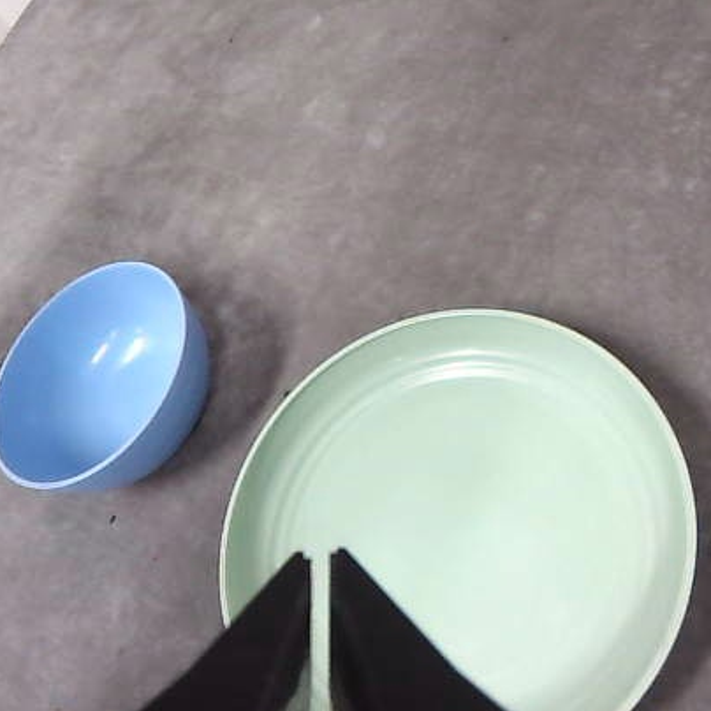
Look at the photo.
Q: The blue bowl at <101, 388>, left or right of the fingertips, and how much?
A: Left 13.2 cm.
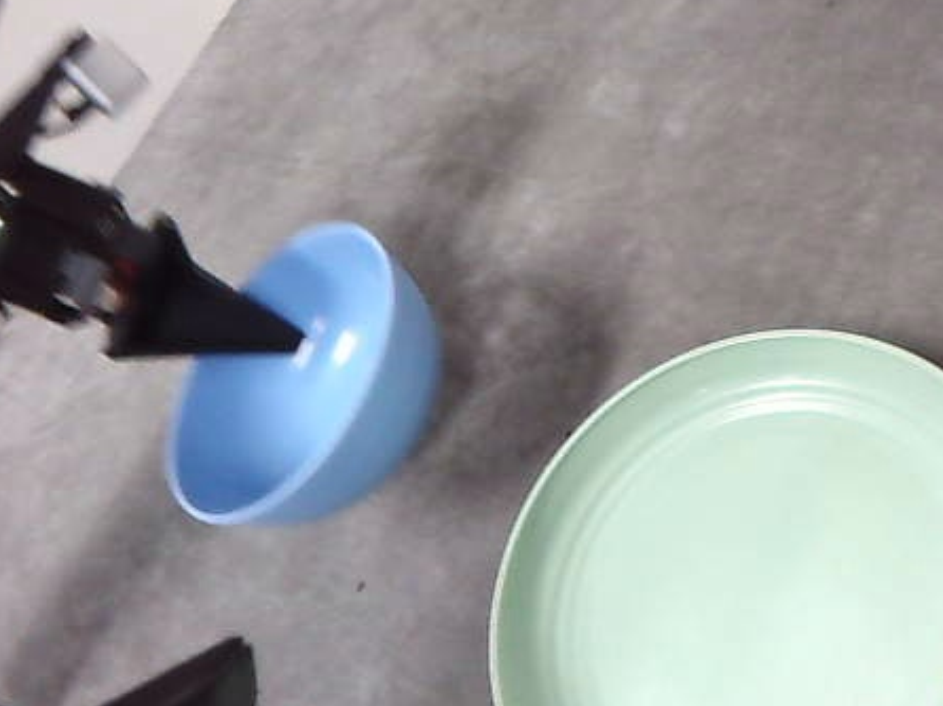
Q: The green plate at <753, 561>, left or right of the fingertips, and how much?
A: Right 5.4 cm.
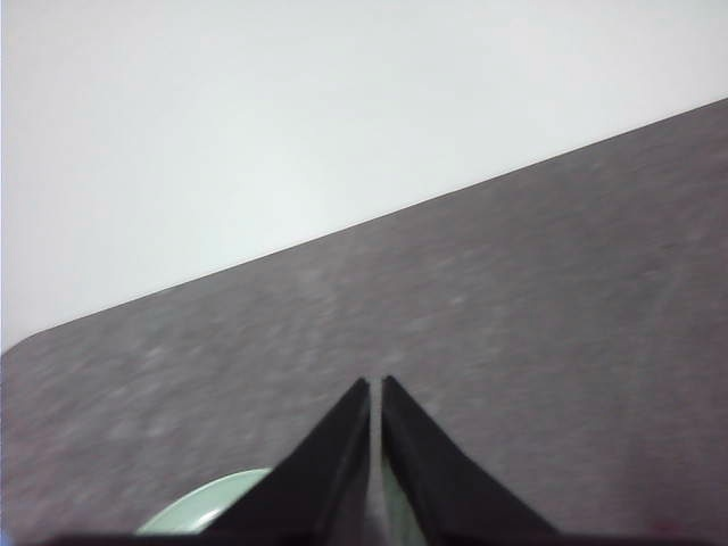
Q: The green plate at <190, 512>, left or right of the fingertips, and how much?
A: Left 13.1 cm.
